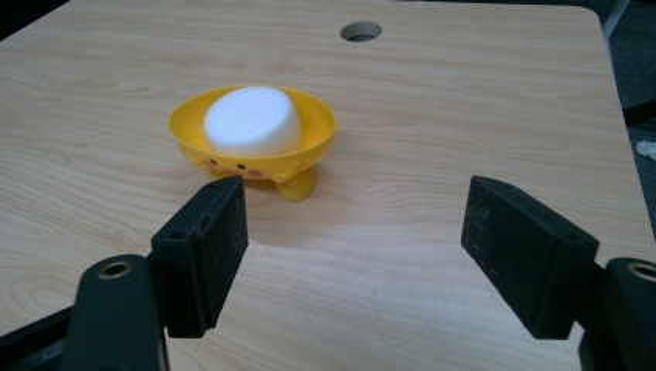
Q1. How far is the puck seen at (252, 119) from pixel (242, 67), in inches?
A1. approx. 7.7 in

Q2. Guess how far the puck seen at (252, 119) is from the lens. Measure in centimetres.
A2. approx. 22.2 cm

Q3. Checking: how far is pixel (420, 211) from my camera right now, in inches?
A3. approx. 9.4 in

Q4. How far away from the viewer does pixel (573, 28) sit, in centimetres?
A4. approx. 35.9 cm

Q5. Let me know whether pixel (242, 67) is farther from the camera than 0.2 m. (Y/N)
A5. Y

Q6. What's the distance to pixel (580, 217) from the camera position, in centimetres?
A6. approx. 22.1 cm

